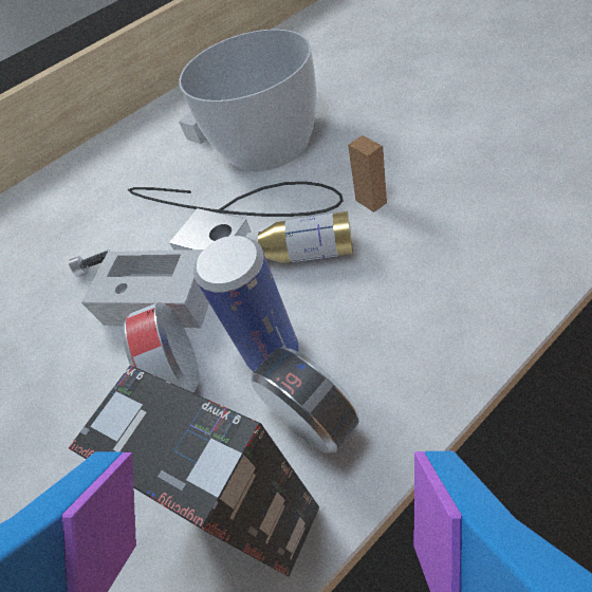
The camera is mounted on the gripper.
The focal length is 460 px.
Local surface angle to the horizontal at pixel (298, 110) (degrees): 85 degrees
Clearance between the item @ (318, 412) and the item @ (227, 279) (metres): 0.010 m
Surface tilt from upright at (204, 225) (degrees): 90 degrees
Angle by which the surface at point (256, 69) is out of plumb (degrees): 6 degrees
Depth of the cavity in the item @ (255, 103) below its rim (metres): 0.111 m
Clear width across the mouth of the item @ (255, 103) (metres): 0.160 m
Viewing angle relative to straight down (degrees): 39 degrees
